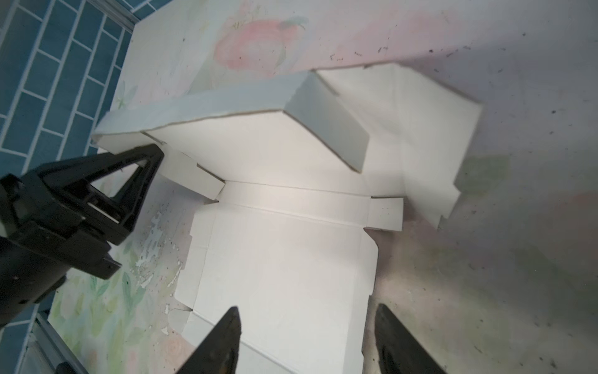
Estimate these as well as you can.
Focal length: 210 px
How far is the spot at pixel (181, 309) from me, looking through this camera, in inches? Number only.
10.8

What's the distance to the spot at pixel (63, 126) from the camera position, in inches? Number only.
20.2

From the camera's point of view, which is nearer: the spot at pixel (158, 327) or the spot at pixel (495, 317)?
spot at pixel (495, 317)

